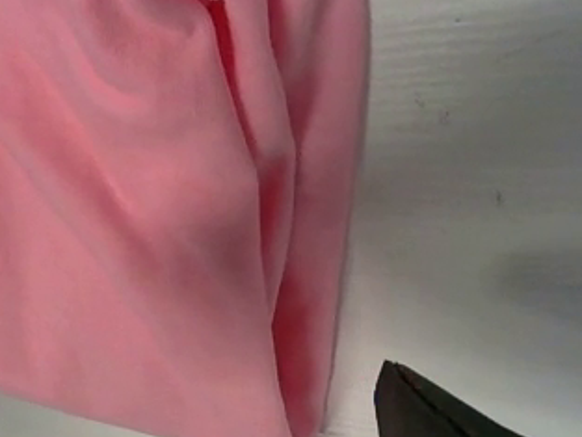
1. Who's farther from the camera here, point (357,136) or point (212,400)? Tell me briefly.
Farther: point (212,400)
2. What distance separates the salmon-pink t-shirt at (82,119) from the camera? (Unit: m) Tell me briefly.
Roughly 0.181 m.
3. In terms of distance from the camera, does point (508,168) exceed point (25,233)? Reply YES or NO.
NO
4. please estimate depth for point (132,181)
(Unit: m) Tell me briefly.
About 0.183 m.
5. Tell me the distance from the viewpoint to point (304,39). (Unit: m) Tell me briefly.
It's roughly 0.169 m from the lens.
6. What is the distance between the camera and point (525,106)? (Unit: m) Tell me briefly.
Estimated at 0.163 m.
